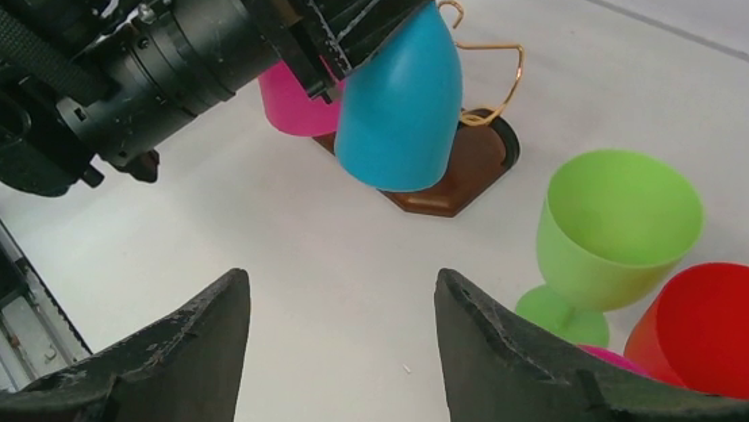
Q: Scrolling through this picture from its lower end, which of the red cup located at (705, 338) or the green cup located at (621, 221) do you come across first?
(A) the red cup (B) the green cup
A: A
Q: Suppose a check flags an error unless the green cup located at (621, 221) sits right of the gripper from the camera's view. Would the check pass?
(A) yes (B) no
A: A
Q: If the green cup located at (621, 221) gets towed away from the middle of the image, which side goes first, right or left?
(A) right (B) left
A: A
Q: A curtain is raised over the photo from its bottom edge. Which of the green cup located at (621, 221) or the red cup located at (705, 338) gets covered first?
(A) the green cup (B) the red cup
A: B
